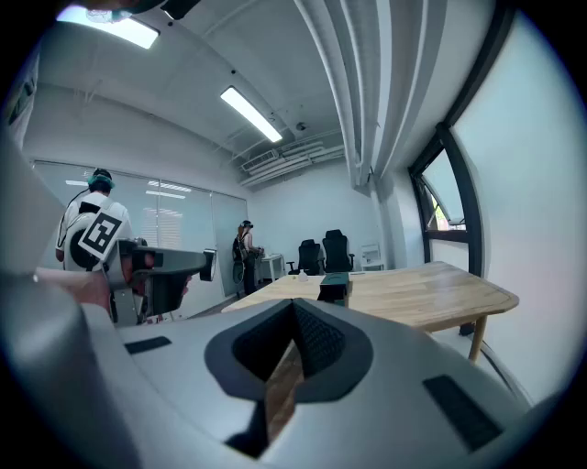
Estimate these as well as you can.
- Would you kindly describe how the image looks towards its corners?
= Dark, with rounded fisheye vignetting
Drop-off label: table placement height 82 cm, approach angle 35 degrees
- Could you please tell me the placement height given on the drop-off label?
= The placement height on the label is 82 cm.
- Tell me how far it is between the box at column 334, row 288 and the spot at column 215, row 223. Measure in feet. Leave out the unit.
= 9.7
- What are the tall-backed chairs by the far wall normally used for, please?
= Sitting at a desk
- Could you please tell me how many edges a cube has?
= A cube has twelve edges.
- How far away does the box at column 334, row 288 sit from the point where this was shot? Measure in feet. Leave out the unit.
= 2.4
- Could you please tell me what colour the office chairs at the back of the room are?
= The office chairs are black.
